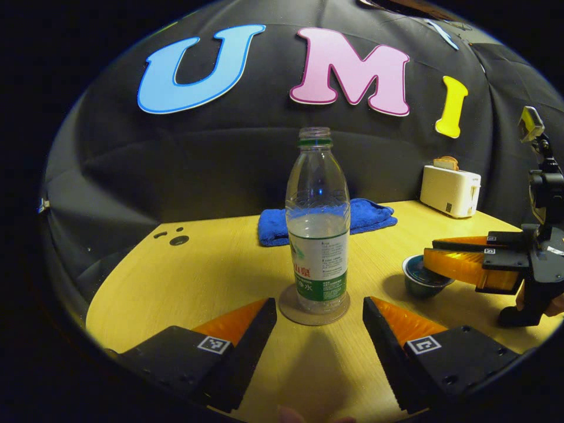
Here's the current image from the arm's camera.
From where this photo was taken, how far away is the round coaster near column 291, row 311? Use a full sentence.
Answer:
The distance from the camera to the round coaster near column 291, row 311 is 8 inches.
What's the distance to the dark blue teacup near column 420, row 282 from the camera position? Use a full sentence.
Answer:
Relative to the camera, the dark blue teacup near column 420, row 282 sits at a depth of 6 inches.
closer to camera: the wooden table near column 203, row 276 or the folded blue towel near column 371, row 214? Use a full sentence.
Answer:
Between the wooden table near column 203, row 276 and the folded blue towel near column 371, row 214, the one more in the foreground is the wooden table.
For the point at column 325, row 200 and the white toaster near column 449, row 191, whose distance to the camera is larger? Use a full sentence.
Answer:
In this photo, of the point at column 325, row 200 and the white toaster near column 449, row 191, the more distant one is the white toaster near column 449, row 191.
